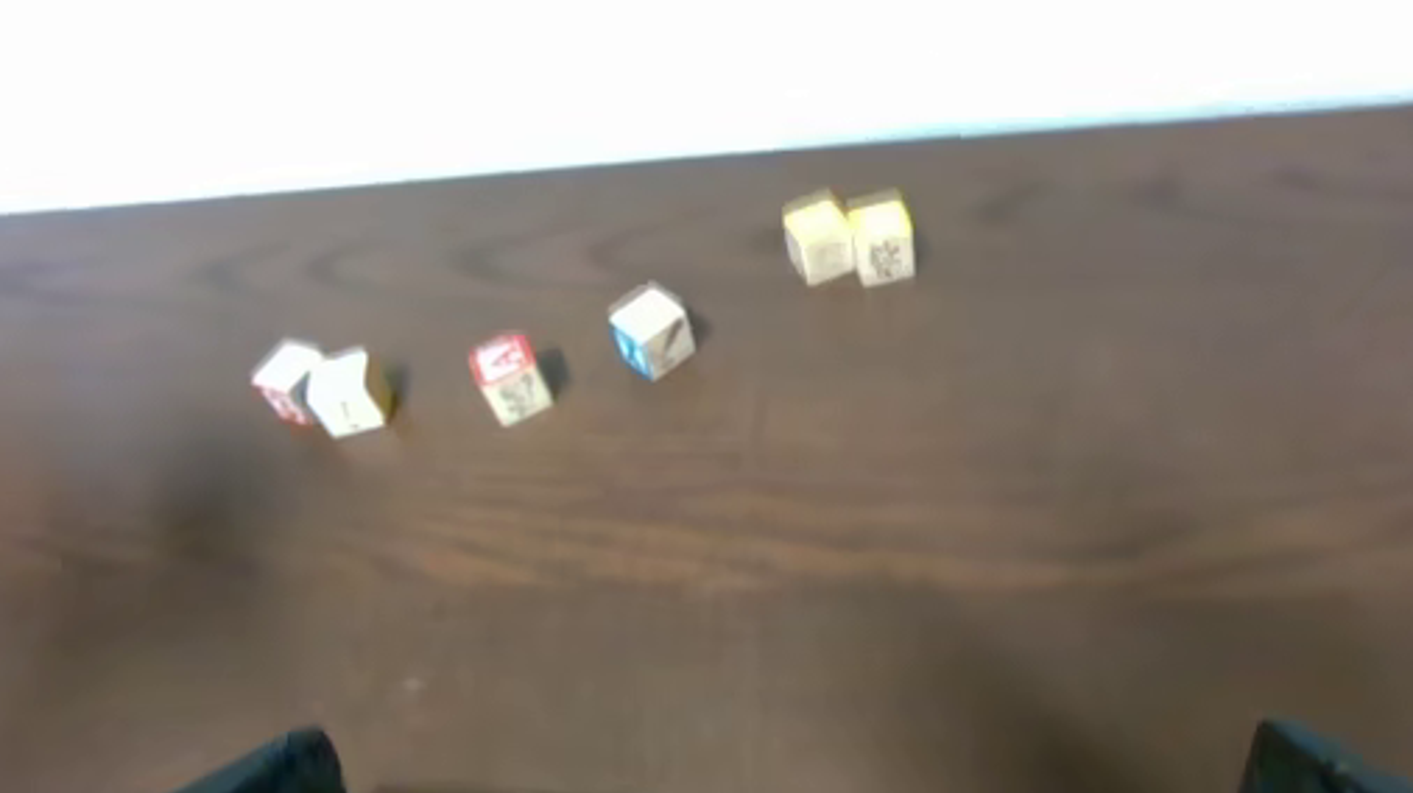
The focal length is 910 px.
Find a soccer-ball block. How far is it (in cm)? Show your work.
Pixel: (506, 367)
Endpoints: (492, 342), (529, 417)
Apparent size = sqrt((529 - 492)^2 + (417 - 342)^2) = 84 px
Real size ≈ 4.2 cm
Distance = focal length * real size / apparent size = 910 * 4.2 / 84 = 45.5 cm
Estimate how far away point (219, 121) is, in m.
0.633
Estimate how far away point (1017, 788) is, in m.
0.312
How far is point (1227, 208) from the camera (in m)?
0.487
